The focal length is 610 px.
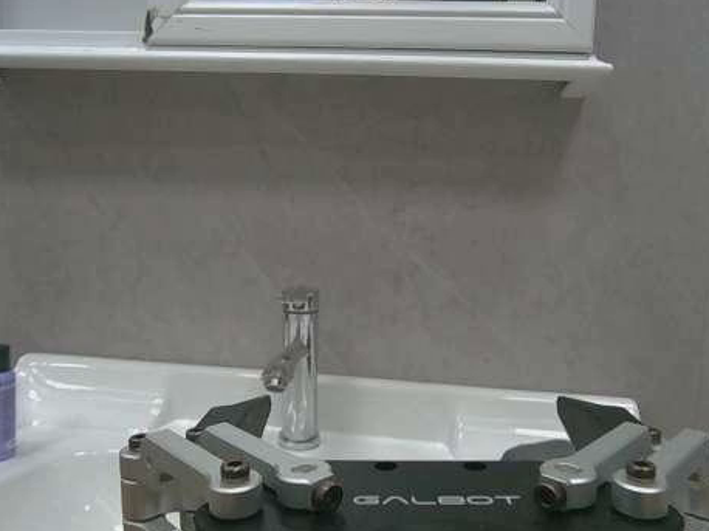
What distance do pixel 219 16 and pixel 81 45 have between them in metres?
0.17

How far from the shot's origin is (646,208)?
0.71 meters

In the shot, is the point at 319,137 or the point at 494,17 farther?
the point at 319,137

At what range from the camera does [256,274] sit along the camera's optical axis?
2.620ft

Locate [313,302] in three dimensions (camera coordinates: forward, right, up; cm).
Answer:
(69.9, -4.6, -4.3)

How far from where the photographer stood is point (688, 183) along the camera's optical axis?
703 millimetres

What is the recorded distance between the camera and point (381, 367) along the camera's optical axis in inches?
30.83

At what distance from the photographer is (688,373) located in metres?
0.72

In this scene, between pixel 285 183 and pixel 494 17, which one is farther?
pixel 285 183

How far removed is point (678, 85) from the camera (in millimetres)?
695

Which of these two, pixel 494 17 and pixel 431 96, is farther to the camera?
pixel 431 96

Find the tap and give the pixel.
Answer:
[297,366]

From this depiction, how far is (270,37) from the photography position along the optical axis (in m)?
0.66

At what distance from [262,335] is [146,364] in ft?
0.53

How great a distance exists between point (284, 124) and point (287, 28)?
14.6 cm

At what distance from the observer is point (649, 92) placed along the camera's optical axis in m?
0.70

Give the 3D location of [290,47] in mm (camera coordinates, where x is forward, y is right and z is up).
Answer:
(657, -68, 236)

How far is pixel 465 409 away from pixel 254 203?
373mm
